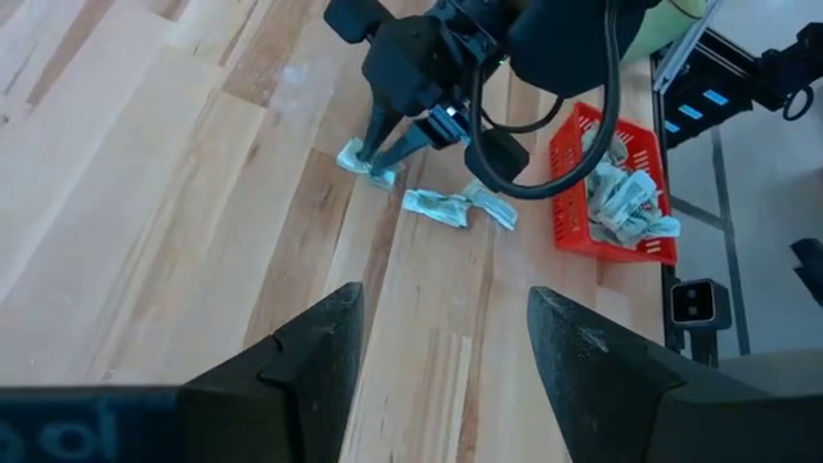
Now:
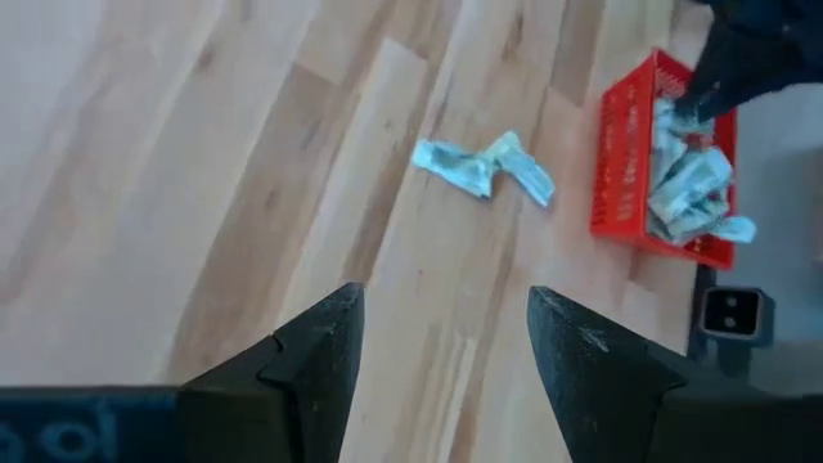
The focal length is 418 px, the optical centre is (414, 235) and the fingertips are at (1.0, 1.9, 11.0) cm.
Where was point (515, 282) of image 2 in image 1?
[497, 291]
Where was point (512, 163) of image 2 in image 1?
[481, 200]
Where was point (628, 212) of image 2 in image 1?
[578, 226]
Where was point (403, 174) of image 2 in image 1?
[397, 216]
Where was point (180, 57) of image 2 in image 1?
[238, 151]
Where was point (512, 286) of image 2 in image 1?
[495, 294]
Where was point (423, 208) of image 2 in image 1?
[415, 240]
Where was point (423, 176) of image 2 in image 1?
[413, 216]
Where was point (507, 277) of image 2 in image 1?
[489, 287]
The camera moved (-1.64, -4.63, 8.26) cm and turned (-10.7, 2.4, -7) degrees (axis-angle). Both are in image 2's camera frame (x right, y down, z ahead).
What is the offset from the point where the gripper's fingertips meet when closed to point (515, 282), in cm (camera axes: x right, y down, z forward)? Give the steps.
Match in image 1: (497, 291)
Lens distortion: small
Without the rotation = (497, 291) rotated by (10.7, -2.4, 7) degrees = (476, 221)
Parallax in y = 221 - 282 = -61 px
Pixels from centre = 221 - 235 = -14 px
Depth = (focal length * move down - pixels from centre * move ahead) / parallax = (418 * (-4.63) - (-14) * 8.26) / (-61) = (-1935.34 - (-115.64)) / (-61) = -1819.7 / (-61) = 29.8 cm
Right of the camera = (x - centre x) * depth / focal length = (515 - 414) * 29.8 / 418 = 7.2 cm
Down from the camera = (y - centre y) * depth / focal length = (282 - 235) * 29.8 / 418 = 3.4 cm
From the fingertips = (right, down, depth) - fingertips = (7.2, 3.4, 29.8) - (1.0, 1.9, 11.0) = (6.2, 1.5, 18.8) cm
Would closing now pinch that exact spot? no
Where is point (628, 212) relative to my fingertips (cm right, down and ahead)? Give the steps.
Match in image 1: (578, 226)
Lens distortion: small
Without the rotation = (578, 226) rotated by (10.7, -2.4, 7) degrees = (565, 167)
Parallax in x = 565 - 628 = -63 px
Pixels from centre = 565 - 414 = 151 px
Depth = (focal length * move right - pixels from centre * move ahead) / parallax = (418 * (-1.64) - 151 * 8.26) / (-63) = (-685.52 - 1247.26) / (-63) = -1932.78 / (-63) = 30.7 cm
Right of the camera = (x - centre x) * depth / focal length = (628 - 414) * 30.7 / 418 = 15.7 cm
Down from the camera = (y - centre y) * depth / focal length = (212 - 235) * 30.7 / 418 = -1.7 cm
From the fingertips = (right, down, depth) - fingertips = (15.7, -1.7, 30.7) - (1.0, 1.9, 11.0) = (14.7, -3.6, 19.7) cm
Would closing now pinch that exact spot? no
